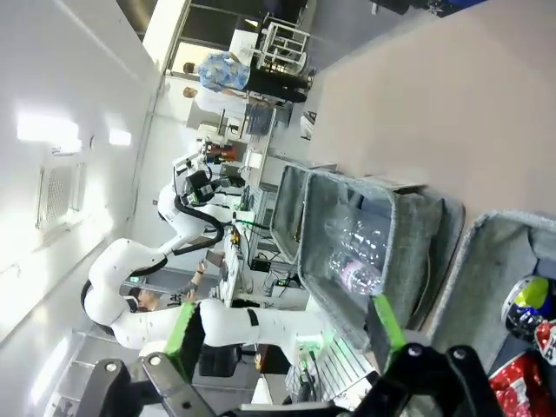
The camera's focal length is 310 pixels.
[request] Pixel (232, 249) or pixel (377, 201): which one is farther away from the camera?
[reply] Pixel (232, 249).
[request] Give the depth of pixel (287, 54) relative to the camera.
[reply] 4.90 meters.
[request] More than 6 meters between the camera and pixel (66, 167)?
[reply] No.
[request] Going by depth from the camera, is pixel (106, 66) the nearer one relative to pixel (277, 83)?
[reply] Yes.
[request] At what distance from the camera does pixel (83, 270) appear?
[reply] 3.48 meters.
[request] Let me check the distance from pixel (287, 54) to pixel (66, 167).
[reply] 3.94 meters.
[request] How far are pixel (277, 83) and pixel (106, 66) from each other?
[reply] 2.35 meters.
